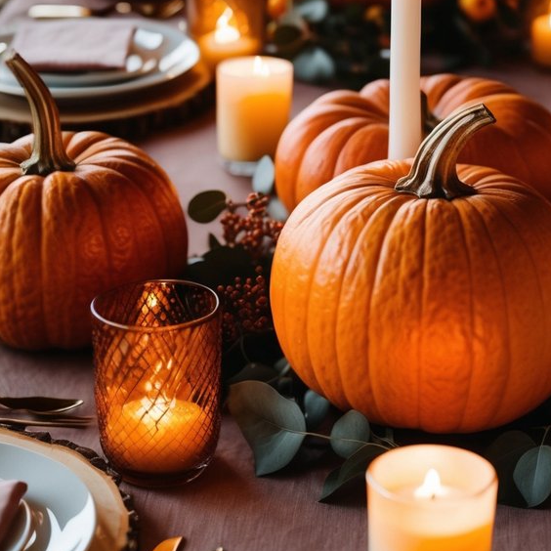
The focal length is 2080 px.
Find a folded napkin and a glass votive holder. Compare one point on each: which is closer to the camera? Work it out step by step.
Folded napkin: at (74, 44), depth ≈ 194.6 cm
Glass votive holder: at (157, 379), depth ≈ 127.2 cm
Depths: 127.2 < 194.6
Closer: glass votive holder
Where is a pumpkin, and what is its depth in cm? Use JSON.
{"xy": [429, 288], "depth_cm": 129.5}
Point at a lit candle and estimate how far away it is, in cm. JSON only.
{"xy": [405, 54], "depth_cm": 135.2}
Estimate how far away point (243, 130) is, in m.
1.77
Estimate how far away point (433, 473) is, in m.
1.15
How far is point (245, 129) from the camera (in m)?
1.77
